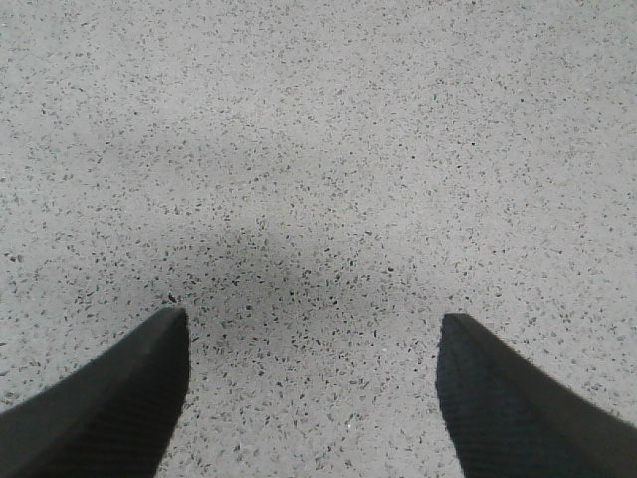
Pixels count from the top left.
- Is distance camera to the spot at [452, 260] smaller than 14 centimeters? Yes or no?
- no
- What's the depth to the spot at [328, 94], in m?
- Somewhere near 0.317 meters.
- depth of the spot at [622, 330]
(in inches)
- It's 10.7 inches away.
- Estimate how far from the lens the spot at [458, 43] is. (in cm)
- It's about 34.3 centimeters away.
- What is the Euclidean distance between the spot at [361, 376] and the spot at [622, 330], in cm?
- They're about 14.8 centimeters apart.
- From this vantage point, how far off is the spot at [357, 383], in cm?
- 24.8 centimeters or so.
